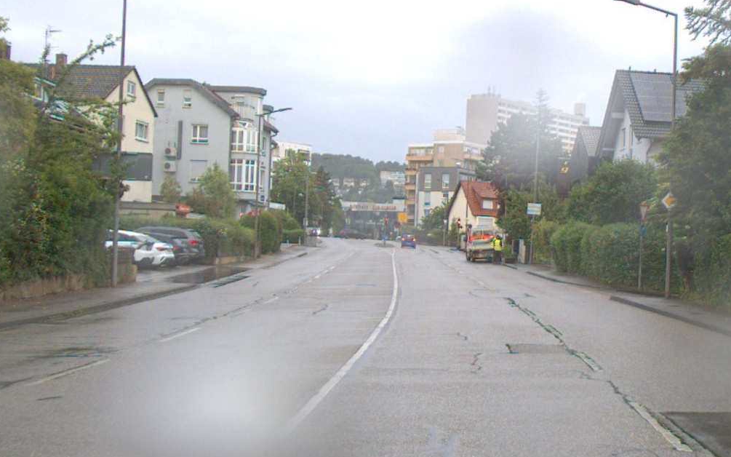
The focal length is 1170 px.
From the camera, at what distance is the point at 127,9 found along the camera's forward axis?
35.8 meters

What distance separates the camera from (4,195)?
26.0 metres

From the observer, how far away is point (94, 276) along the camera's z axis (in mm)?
33945

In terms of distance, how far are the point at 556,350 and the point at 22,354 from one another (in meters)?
7.62

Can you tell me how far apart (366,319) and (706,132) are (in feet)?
35.9

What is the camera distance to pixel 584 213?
56.2 meters

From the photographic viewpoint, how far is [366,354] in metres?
16.9

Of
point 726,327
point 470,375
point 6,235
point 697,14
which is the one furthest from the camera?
point 697,14

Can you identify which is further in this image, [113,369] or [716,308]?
[716,308]

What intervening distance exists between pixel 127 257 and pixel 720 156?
745 inches

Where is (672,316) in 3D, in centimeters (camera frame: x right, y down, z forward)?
(689, 187, 2582)

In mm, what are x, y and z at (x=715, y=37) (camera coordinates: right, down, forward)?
(9656, -5049, 31749)

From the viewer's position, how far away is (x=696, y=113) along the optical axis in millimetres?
31615

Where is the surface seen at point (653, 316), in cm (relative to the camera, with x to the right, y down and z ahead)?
(655, 190, 2621)

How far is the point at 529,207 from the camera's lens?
70684mm

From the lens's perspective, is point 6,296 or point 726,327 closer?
point 726,327

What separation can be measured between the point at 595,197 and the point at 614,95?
2241 centimetres

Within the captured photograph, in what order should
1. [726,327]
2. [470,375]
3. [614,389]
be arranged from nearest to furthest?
1. [614,389]
2. [470,375]
3. [726,327]

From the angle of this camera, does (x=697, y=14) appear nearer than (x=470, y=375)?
No

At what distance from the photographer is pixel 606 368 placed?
1523 cm

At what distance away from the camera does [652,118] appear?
6236 cm

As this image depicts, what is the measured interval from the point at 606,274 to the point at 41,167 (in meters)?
25.3

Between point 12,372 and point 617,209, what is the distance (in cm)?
3611
